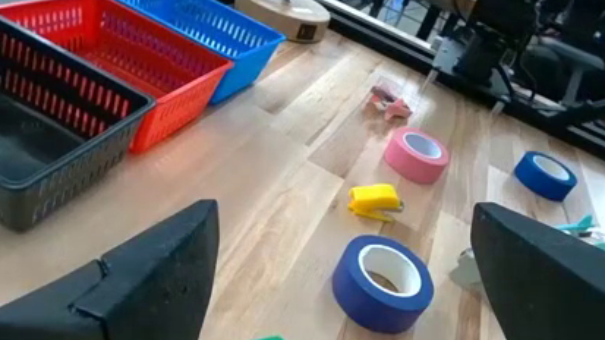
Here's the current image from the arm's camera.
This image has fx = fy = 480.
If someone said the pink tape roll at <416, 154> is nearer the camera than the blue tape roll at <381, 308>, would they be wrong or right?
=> wrong
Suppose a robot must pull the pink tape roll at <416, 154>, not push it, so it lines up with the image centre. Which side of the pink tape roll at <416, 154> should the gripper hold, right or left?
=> left
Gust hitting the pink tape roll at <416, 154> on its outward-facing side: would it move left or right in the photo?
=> left
